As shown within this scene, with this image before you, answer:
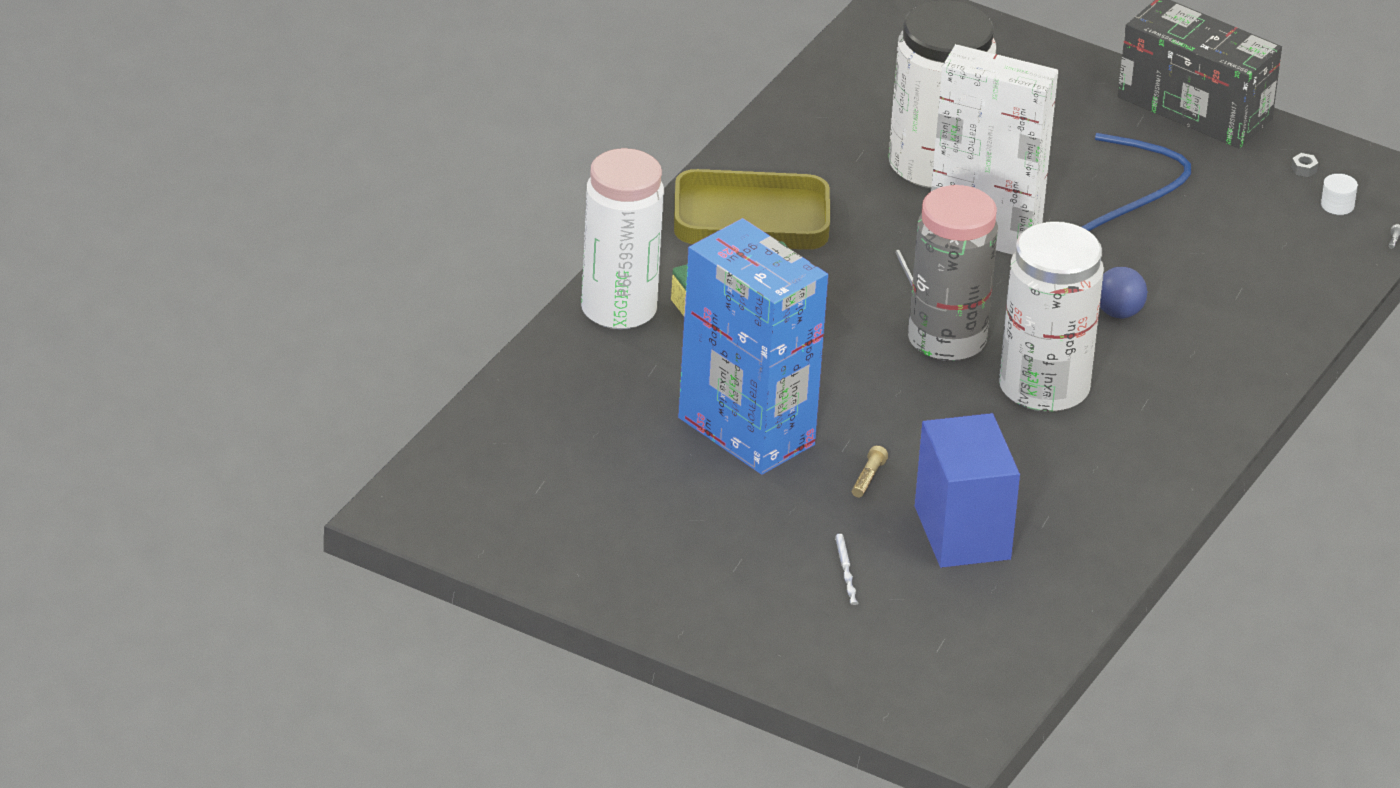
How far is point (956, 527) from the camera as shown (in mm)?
4726

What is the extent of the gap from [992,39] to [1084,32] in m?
1.886

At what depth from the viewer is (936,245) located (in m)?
4.887

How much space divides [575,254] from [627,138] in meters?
0.228

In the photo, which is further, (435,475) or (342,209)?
(342,209)

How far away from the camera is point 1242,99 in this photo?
5.188m

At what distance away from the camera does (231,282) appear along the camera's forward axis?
650.3cm

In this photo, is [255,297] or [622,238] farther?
[255,297]

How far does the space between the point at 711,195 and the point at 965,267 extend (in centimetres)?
31.3

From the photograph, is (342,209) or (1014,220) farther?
(342,209)

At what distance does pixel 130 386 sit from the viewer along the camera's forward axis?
20.839ft

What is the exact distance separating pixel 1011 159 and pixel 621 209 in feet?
1.154

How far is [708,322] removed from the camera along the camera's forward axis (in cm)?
479.9

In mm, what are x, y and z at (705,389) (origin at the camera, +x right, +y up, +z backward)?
(4, 4, -4839)

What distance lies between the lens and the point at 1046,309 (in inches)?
190.68

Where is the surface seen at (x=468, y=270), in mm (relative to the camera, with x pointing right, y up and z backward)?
(-251, 134, -6541)

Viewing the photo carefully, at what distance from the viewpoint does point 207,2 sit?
692.1 centimetres
